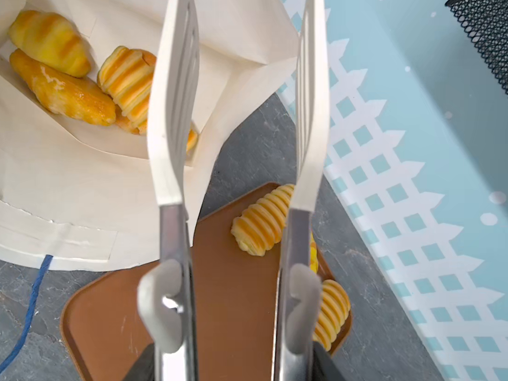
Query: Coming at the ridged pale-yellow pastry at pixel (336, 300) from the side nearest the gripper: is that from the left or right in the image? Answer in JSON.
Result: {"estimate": "left"}
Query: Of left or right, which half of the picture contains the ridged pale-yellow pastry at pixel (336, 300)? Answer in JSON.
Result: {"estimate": "right"}
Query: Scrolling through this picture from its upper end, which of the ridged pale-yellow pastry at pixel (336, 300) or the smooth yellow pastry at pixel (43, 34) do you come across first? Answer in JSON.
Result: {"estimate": "the smooth yellow pastry"}
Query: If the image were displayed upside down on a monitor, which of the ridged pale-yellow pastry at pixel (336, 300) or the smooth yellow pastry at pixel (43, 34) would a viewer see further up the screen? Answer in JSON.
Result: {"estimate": "the ridged pale-yellow pastry"}
